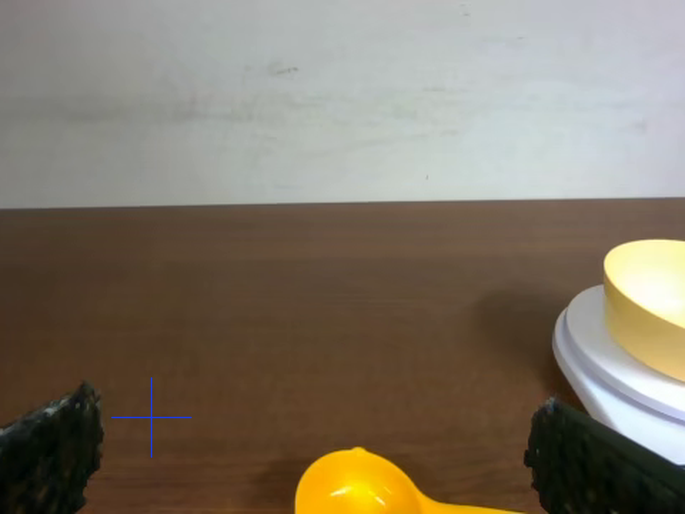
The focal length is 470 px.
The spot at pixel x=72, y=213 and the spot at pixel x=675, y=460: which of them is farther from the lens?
spot at pixel x=72, y=213
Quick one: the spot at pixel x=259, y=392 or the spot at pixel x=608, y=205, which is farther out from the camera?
spot at pixel x=608, y=205
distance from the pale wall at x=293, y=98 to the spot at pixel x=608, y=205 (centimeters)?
43.5
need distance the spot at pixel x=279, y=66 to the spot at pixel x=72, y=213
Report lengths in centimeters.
33.6
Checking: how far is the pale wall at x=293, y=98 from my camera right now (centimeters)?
56.3
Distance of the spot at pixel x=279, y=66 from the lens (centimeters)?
54.4
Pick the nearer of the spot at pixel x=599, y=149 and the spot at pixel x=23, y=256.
spot at pixel x=23, y=256
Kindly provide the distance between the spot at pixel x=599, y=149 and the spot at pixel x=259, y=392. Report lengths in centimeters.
53.8
